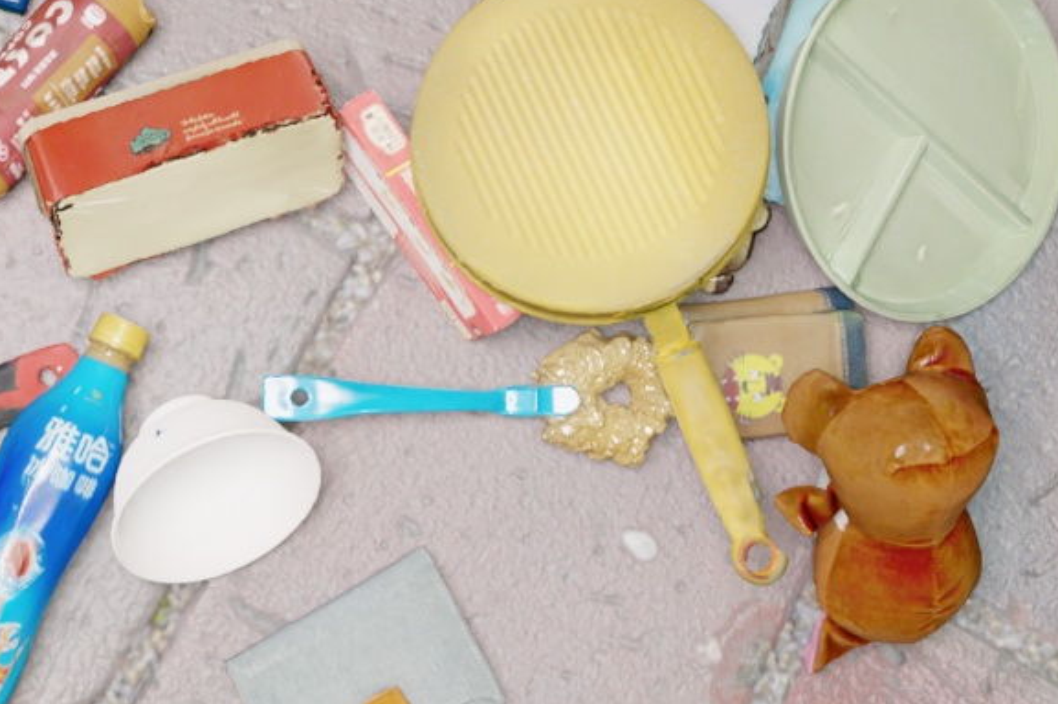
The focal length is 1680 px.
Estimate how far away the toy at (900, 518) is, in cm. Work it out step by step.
Edges: (926, 328), (926, 637)
True size: about 17.8 cm
Apparent size = 637 - 328 = 309 px
Depth = focal length * true size / apparent size = 1680 * 17.8 / 309 = 96.8 cm
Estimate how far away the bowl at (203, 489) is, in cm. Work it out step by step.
Edges: (113, 489), (321, 489)
True size: about 11.4 cm
Apparent size = 321 - 113 = 208 px
Depth = focal length * true size / apparent size = 1680 * 11.4 / 208 = 92.1 cm
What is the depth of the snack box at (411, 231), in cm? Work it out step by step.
Edges: (345, 103), (490, 335)
True size: about 15.8 cm
Apparent size = sqrt((490 - 345)^2 + (335 - 103)^2) = 274 px
Depth = focal length * true size / apparent size = 1680 * 15.8 / 274 = 96.9 cm
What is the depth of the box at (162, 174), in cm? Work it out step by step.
Edges: (38, 205), (334, 108)
True size: about 17.3 cm
Apparent size = sqrt((334 - 38)^2 + (205 - 108)^2) = 311 px
Depth = focal length * true size / apparent size = 1680 * 17.3 / 311 = 93.5 cm
